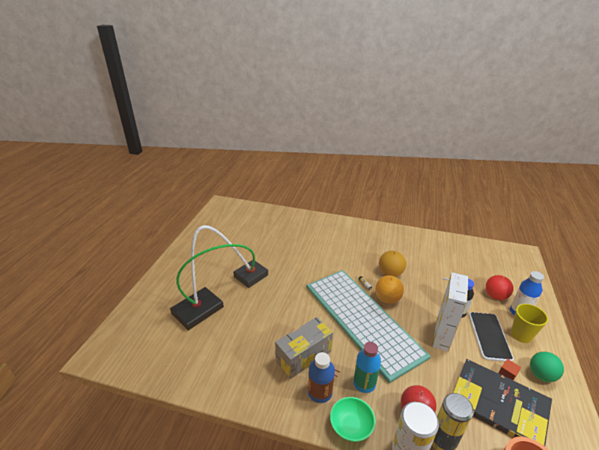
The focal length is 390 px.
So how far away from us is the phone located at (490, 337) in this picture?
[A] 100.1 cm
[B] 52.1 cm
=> [A]
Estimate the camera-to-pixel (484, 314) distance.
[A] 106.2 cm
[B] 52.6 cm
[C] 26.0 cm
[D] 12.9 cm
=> [A]
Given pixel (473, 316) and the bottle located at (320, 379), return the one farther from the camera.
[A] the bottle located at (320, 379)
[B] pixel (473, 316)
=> [B]
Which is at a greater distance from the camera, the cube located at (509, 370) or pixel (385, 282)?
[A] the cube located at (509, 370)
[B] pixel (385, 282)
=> [B]
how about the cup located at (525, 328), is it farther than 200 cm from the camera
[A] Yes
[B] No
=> [B]
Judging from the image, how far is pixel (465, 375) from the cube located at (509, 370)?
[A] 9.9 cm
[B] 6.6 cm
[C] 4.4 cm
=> [A]
